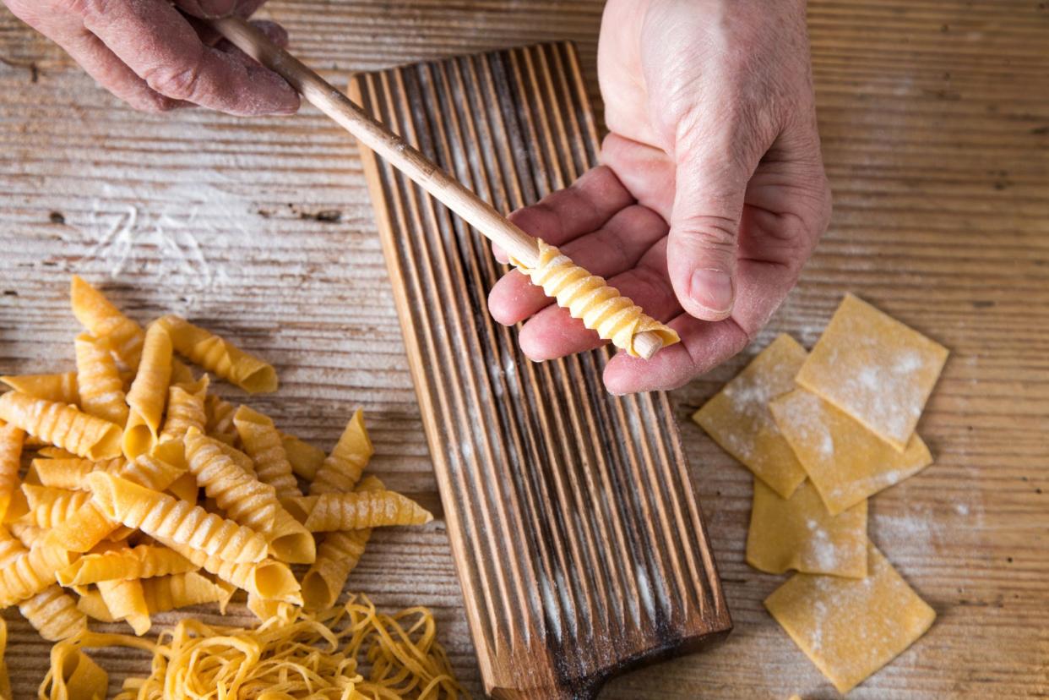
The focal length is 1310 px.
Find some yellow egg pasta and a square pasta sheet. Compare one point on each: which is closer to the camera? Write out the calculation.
Yellow egg pasta: at (176, 520), depth ≈ 40.7 cm
Square pasta sheet: at (755, 418), depth ≈ 47.3 cm
Comparison: 40.7 < 47.3
Answer: yellow egg pasta
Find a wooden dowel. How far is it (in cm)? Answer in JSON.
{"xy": [394, 149], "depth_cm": 40.2}
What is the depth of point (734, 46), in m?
0.407
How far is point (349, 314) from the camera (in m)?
0.470
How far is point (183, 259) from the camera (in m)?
0.469
